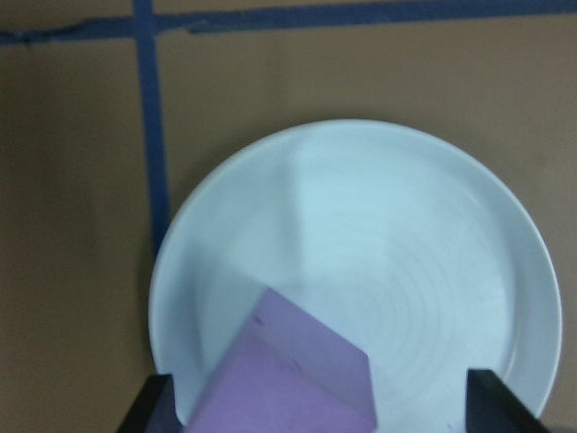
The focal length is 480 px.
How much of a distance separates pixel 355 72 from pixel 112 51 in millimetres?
122

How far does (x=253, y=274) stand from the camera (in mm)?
241

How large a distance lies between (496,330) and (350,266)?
0.078 meters

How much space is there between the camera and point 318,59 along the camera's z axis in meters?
0.230

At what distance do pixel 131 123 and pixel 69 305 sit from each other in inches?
4.13

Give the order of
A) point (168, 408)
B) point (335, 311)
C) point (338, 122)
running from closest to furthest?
point (168, 408)
point (338, 122)
point (335, 311)

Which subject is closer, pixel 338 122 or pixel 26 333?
pixel 338 122

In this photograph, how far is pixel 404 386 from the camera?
0.799ft

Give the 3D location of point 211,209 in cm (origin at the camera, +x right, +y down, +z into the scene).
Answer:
(-3.8, -0.4, 23.1)

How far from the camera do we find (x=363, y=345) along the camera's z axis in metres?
0.242

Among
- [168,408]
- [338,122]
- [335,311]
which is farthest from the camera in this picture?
[335,311]

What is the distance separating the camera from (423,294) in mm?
240

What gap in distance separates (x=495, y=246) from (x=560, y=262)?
0.035 metres

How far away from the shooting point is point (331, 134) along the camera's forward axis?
221mm

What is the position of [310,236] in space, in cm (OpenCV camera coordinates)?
(1.1, 1.0, 23.7)

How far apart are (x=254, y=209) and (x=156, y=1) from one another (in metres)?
0.113

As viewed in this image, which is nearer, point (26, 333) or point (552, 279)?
point (552, 279)

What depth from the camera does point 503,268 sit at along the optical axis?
23.1 centimetres

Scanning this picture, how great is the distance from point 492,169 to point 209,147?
0.457 feet

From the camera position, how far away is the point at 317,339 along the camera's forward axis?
223mm

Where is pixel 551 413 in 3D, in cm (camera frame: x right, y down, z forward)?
(13.3, 10.0, 24.3)

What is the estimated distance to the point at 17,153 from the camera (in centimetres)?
24.8

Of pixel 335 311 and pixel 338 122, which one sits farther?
pixel 335 311
